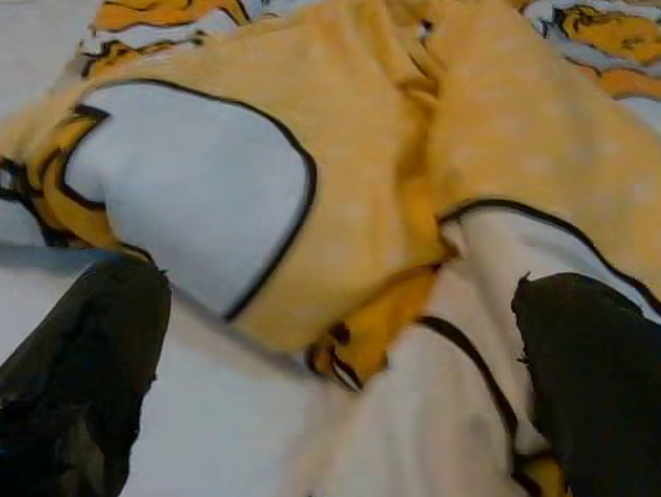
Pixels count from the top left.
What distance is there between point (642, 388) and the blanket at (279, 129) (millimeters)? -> 230 millimeters
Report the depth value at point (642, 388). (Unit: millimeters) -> 71 millimeters
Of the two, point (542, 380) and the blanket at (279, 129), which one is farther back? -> the blanket at (279, 129)
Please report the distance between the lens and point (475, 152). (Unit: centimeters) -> 22.9 centimeters
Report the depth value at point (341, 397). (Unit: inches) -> 9.2 inches
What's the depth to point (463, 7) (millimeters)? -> 329 millimeters
